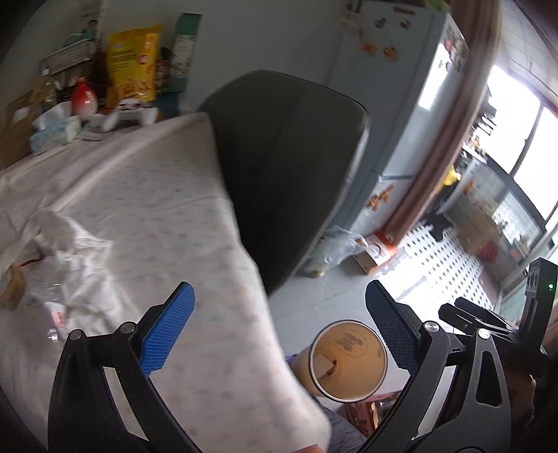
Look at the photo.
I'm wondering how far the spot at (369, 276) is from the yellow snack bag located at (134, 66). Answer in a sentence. Taking depth into account, the yellow snack bag located at (134, 66) and the spot at (369, 276) are 151.5 cm apart.
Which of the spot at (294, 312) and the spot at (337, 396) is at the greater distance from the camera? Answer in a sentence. Seen from the camera, of the spot at (294, 312) and the spot at (337, 396) the further one is the spot at (294, 312).
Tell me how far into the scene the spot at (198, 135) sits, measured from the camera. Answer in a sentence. Along the camera's viewing axis, the spot at (198, 135) is 41.2 cm out.
